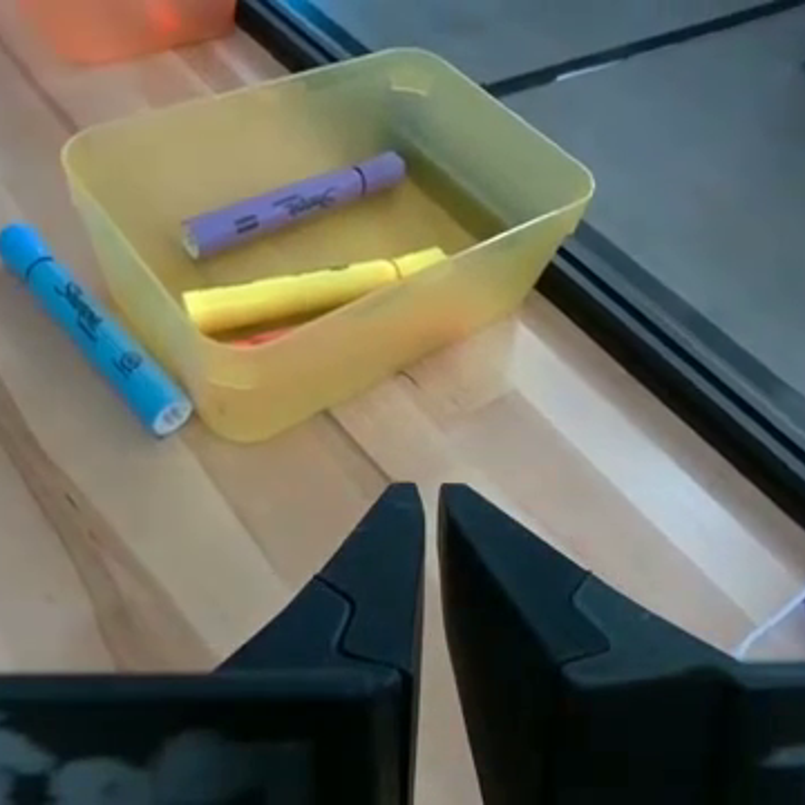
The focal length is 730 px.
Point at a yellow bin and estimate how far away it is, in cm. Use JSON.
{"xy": [490, 200], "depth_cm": 35.2}
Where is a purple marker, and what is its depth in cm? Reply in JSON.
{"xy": [215, 231], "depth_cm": 32.3}
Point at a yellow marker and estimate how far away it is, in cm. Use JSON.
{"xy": [226, 309], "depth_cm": 29.5}
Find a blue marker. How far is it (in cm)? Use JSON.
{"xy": [117, 356], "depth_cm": 27.3}
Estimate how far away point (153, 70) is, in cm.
41.9
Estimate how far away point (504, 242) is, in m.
0.28
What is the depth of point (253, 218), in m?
0.33
